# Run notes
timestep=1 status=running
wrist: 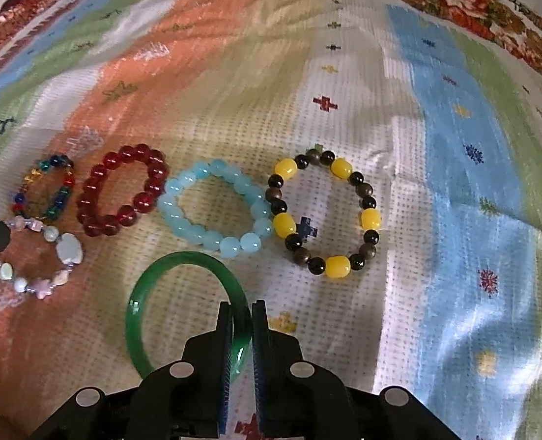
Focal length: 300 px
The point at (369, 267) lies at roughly 168 mm from the camera.
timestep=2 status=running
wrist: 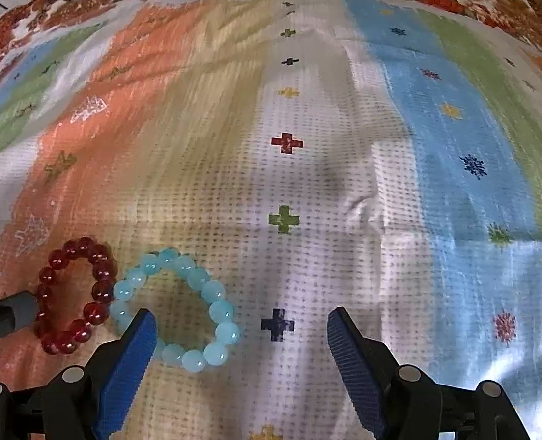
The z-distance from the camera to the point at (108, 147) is 213 mm.
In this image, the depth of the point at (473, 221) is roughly 163 mm.
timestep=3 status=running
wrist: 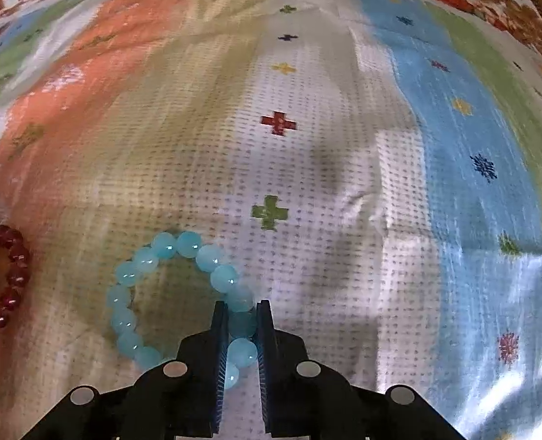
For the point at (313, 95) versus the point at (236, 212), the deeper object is the point at (313, 95).
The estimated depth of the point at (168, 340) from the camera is 113 mm.
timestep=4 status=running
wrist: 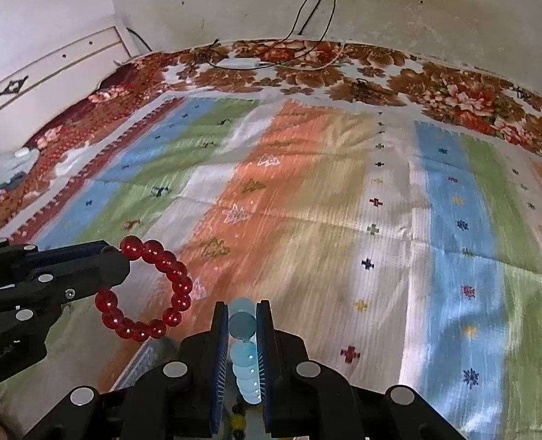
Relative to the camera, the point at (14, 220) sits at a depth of 442 mm.
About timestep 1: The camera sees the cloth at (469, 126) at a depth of 239 mm.
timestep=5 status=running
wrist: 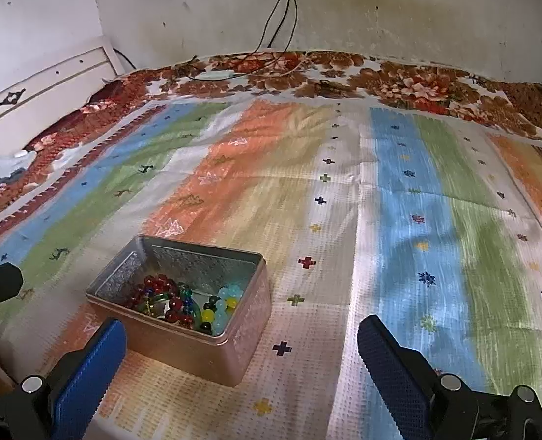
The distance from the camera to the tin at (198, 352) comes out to 196 mm.
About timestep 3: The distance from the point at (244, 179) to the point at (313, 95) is 79 mm.
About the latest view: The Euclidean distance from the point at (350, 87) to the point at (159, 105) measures 609 mm.
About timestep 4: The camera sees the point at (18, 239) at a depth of 405 mm.
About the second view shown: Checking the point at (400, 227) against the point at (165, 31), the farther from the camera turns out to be the point at (165, 31).
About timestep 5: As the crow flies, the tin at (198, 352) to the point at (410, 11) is 1211 mm.
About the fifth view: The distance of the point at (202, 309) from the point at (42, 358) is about 190 mm.
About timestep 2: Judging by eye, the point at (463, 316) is 137 mm from the camera.
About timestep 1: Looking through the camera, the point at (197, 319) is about 152 mm away.
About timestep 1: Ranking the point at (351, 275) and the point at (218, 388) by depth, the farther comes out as the point at (351, 275).
